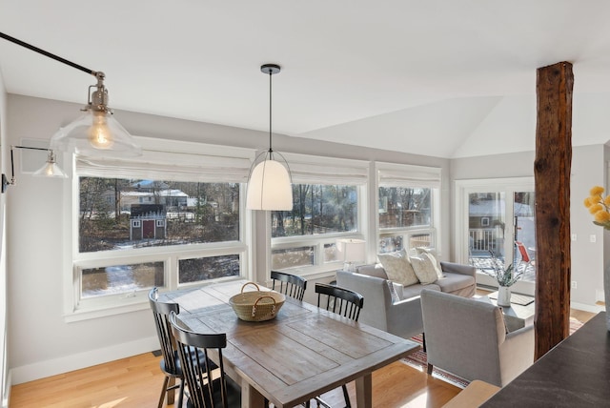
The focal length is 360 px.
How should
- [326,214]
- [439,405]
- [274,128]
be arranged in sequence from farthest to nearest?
1. [326,214]
2. [274,128]
3. [439,405]

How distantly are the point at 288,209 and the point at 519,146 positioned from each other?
4805mm

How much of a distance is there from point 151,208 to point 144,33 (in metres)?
2.19

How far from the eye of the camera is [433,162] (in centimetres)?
638

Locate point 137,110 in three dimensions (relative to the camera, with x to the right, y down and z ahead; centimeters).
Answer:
(-158, -89, 335)

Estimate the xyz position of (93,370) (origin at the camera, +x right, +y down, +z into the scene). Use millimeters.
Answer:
(-1863, 1467, 3133)

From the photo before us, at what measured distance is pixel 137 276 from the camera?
3.53 meters

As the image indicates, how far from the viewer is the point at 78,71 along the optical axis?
2377mm

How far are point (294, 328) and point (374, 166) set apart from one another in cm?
375

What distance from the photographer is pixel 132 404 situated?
8.60 feet

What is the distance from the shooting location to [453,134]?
19.3ft

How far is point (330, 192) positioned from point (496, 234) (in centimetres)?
320

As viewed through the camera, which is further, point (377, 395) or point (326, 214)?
point (326, 214)

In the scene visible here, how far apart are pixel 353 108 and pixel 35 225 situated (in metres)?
2.91

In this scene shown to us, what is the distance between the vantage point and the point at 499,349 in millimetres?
2479

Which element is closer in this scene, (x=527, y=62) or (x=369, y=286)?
(x=527, y=62)

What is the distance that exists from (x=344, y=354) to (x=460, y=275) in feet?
13.0

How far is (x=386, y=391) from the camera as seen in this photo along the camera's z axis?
2818mm

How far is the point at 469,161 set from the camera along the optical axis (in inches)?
252

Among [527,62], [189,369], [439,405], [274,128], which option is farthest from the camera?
[274,128]

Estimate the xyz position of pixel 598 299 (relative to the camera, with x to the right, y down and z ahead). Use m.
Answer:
(4.09, 1.34, 4.96)

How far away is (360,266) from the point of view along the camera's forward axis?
4422 millimetres

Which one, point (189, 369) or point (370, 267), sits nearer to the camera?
point (189, 369)
